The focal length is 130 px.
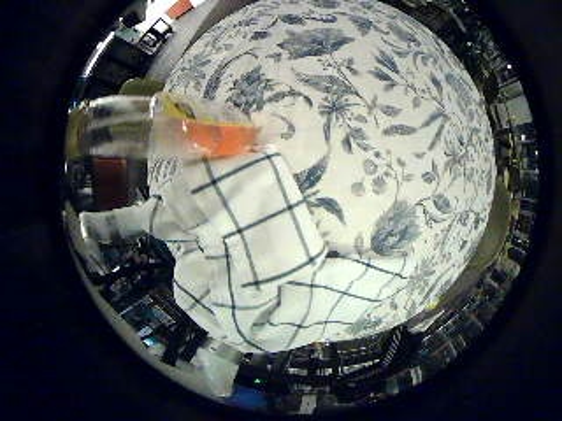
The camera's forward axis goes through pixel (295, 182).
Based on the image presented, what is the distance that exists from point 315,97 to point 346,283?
0.240 m

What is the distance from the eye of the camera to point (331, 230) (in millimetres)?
153

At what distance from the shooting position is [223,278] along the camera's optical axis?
10.4 centimetres

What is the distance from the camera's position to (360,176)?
0.149 metres

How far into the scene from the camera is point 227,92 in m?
0.161

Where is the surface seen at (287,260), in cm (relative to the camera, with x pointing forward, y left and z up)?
(10.9, 1.1, -7.9)

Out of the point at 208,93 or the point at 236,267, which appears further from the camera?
the point at 208,93

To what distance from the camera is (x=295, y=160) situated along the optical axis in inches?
6.10

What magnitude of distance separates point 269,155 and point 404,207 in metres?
0.183

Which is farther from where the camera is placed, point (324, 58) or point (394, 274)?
point (324, 58)

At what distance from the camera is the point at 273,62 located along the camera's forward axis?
0.511ft

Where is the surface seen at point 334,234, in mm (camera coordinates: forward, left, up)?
(152, -44, -73)

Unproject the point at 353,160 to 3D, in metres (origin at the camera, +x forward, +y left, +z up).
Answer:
(0.150, -0.065, 0.018)

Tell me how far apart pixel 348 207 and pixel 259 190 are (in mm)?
105

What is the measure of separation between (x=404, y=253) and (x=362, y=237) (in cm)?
8.5

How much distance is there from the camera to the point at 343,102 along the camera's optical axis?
0.149m

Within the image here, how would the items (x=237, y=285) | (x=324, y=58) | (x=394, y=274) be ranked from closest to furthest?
1. (x=237, y=285)
2. (x=394, y=274)
3. (x=324, y=58)

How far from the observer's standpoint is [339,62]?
0.148 metres

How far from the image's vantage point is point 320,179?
0.502 feet

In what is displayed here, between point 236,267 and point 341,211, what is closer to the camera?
point 236,267

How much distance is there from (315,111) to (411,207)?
183mm

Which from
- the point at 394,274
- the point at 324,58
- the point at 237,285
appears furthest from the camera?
the point at 324,58

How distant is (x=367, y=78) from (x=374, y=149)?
106 mm
